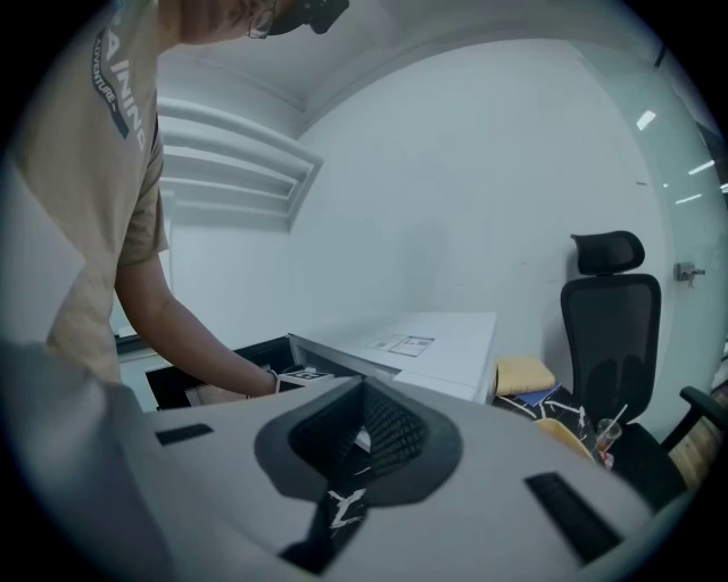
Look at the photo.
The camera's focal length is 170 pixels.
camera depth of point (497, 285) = 24 inches.
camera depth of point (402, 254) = 33 inches.
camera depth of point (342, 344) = 11 inches.
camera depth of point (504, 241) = 22 inches.
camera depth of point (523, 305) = 21 inches.
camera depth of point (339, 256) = 42 inches.
